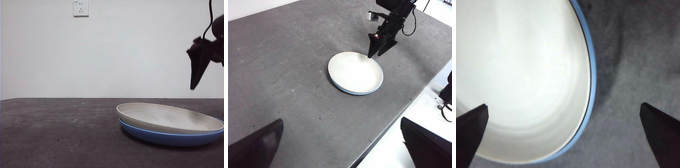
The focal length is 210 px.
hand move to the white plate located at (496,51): Left 2.7 in, then up 0.2 in, then forward 3.6 in.
